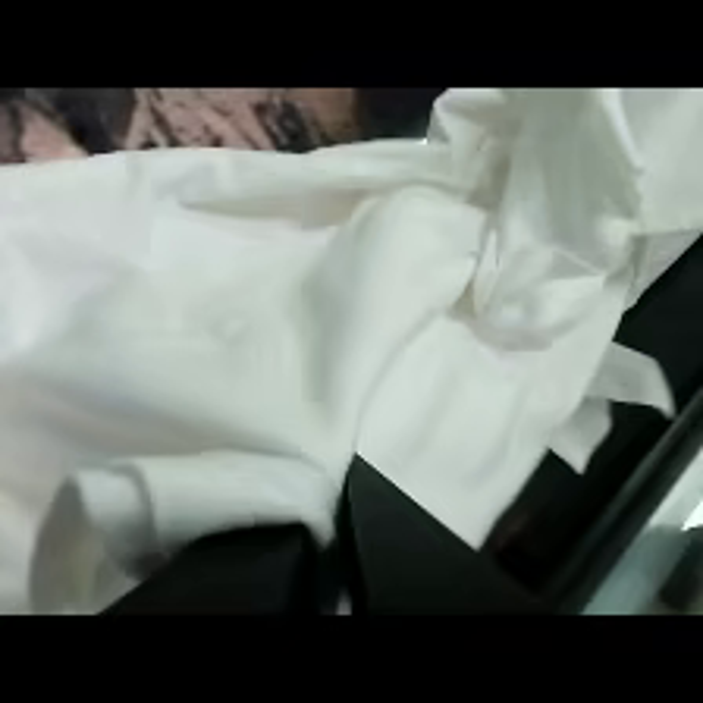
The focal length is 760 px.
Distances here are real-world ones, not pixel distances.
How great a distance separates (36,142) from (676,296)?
620 millimetres

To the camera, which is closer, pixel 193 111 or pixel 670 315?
pixel 193 111

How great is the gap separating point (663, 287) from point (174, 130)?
0.513 m

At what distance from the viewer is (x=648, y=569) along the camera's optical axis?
61.6 cm

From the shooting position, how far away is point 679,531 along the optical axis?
64.9cm

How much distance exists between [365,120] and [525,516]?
1.143ft

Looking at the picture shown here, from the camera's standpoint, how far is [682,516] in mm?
656

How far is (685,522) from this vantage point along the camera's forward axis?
0.656 meters

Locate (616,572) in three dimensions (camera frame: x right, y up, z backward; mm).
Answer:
(229, -166, -598)

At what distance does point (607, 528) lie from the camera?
24.70 inches

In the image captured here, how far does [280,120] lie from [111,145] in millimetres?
139

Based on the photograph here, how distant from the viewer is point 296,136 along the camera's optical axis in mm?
592

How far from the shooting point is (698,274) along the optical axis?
2.623 ft

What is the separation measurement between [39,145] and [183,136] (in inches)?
4.01

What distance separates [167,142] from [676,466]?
0.522 meters

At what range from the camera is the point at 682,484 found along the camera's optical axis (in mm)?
672

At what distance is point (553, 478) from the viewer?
618 millimetres

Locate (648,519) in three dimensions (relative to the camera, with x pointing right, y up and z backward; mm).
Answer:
(273, -133, -641)

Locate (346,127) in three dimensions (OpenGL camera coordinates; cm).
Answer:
(1.6, 19.4, -61.7)
